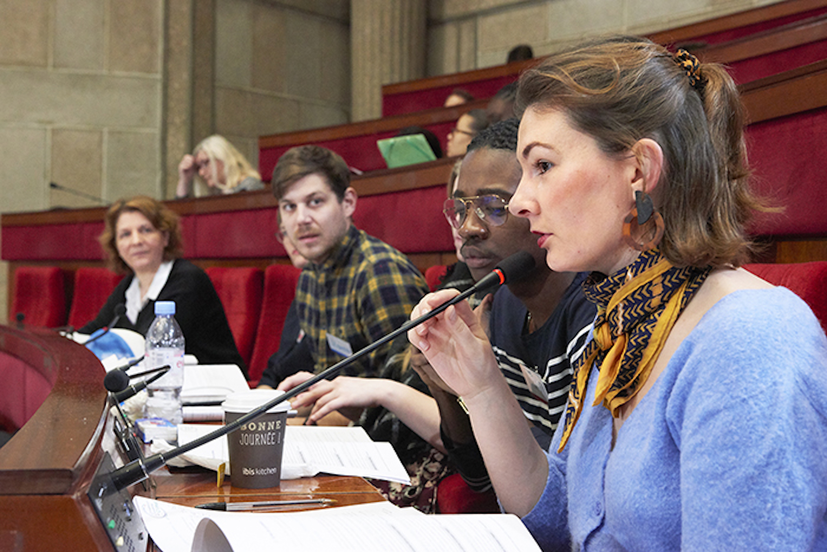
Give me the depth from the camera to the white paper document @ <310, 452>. 1.44 m.
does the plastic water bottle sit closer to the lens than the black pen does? No.
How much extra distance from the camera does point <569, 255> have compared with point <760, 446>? 0.19 m.
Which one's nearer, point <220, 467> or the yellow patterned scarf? The yellow patterned scarf.
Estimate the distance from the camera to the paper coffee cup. 1.30 m.
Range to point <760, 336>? 1.00 m.
